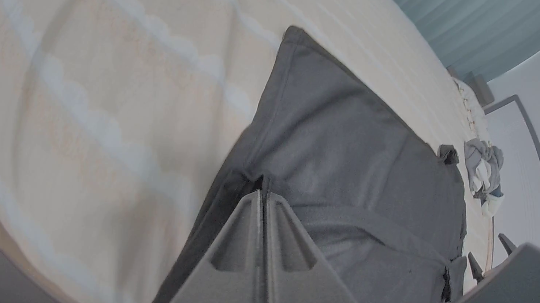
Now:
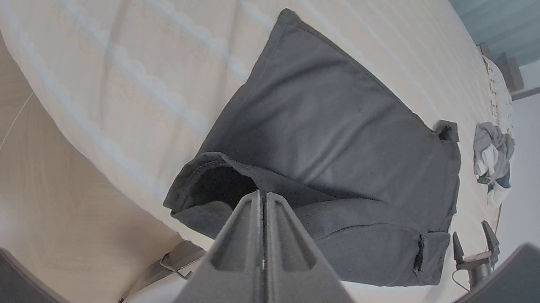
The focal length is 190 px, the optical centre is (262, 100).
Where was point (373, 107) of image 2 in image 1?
[394, 142]
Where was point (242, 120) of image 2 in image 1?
[254, 184]
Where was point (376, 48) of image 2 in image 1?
[380, 76]
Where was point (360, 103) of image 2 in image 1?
[382, 139]
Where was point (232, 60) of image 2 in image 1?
[230, 88]
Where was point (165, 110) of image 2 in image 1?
[120, 173]
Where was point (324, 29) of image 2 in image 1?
[333, 53]
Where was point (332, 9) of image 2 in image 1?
[335, 32]
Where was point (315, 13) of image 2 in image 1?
[320, 35]
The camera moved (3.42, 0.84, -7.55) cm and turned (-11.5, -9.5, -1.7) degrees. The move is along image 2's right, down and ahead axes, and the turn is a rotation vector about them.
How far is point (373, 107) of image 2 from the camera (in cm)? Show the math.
In image 1: (394, 142)
Lens distortion: too large to triangulate
Depth ≈ 26.5 cm
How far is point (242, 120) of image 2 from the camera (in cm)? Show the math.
In image 1: (254, 184)
Lens distortion: small
With the camera's turn undone = (254, 184) rotated by (11.5, 9.5, 1.7) degrees = (283, 142)
Disparity in x = 283 − 242 = 41 px
Pixels from centre = 283 − 262 = 21 px
Depth = (focal length × move right − pixels from centre × move ahead) ÷ disparity = (190 × 3.42 − 21 × (-7.55)) ÷ 41 = (649.8 − (-158.55)) ÷ 41 = 808.35 ÷ 41 = 19.7 cm
